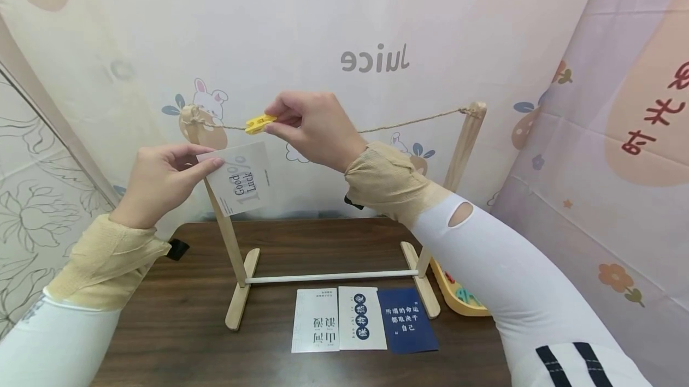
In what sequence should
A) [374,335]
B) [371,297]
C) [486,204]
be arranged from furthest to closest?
[486,204], [371,297], [374,335]

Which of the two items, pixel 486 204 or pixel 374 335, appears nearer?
pixel 374 335

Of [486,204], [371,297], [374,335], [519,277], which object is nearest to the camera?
[519,277]

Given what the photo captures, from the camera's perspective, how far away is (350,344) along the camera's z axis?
0.504 meters

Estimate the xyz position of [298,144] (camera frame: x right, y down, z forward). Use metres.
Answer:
(-0.053, -0.062, 0.287)

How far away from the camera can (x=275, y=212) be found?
0.854 meters

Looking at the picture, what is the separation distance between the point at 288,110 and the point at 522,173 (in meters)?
0.655

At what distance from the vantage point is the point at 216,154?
345mm

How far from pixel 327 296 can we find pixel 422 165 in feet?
1.509

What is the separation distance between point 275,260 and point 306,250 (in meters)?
0.088

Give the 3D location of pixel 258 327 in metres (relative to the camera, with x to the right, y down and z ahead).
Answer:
(-0.180, 0.311, 0.527)

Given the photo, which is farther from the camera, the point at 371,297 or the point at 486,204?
the point at 486,204

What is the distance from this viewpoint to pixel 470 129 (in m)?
0.373

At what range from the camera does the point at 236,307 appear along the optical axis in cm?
55.0

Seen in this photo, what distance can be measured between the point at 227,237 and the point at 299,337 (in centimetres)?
26.8

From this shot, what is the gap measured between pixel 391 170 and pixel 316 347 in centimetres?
44.4

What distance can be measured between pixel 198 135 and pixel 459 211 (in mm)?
351

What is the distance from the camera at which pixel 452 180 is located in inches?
17.16

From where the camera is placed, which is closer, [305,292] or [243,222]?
[305,292]

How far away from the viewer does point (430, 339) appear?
516 millimetres

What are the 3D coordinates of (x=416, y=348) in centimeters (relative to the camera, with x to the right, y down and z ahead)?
(13.9, 33.6, 50.2)

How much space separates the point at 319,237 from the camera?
75.4cm

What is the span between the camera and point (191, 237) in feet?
2.471
